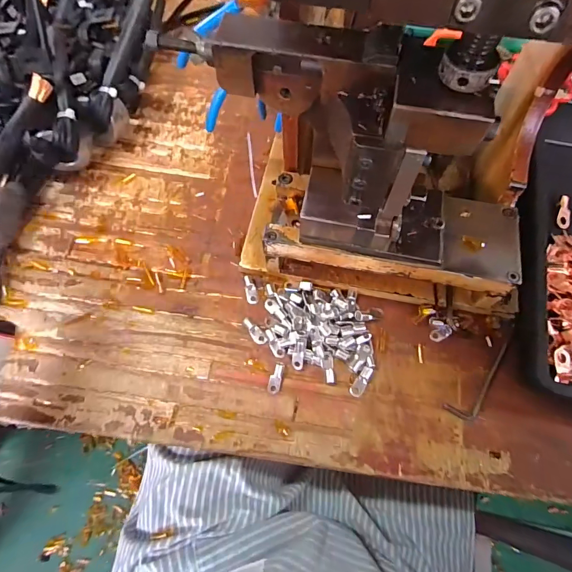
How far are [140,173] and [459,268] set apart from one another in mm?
401

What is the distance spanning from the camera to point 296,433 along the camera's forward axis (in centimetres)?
36.8

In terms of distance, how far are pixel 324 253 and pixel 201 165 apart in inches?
9.63

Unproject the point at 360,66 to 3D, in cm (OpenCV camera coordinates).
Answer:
(4.5, -13.2, 22.5)

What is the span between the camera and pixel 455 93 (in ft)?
0.68

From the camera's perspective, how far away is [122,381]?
1.288ft

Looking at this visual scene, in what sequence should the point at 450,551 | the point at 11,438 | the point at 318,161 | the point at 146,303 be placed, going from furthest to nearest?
the point at 11,438
the point at 450,551
the point at 146,303
the point at 318,161

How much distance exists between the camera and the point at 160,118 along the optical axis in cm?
53.6

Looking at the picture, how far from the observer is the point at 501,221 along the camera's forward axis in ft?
1.19

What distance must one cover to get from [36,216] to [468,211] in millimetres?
494

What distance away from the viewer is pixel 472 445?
1.171 feet

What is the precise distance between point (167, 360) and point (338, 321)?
18.5 cm

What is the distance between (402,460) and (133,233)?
386 mm

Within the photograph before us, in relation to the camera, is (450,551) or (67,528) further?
(67,528)

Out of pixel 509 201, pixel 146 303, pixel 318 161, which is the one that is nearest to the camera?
pixel 318 161

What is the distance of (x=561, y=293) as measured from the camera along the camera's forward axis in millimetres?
398

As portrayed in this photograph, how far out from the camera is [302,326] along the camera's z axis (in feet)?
1.30

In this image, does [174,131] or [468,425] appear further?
[174,131]

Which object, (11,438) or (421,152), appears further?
(11,438)

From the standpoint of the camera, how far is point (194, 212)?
0.47 m

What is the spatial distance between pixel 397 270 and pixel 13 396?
399 millimetres

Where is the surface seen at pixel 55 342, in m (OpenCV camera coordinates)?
(-0.245, 0.060, 0.409)

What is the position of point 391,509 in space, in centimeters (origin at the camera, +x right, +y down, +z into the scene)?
(14.1, 29.8, 50.6)
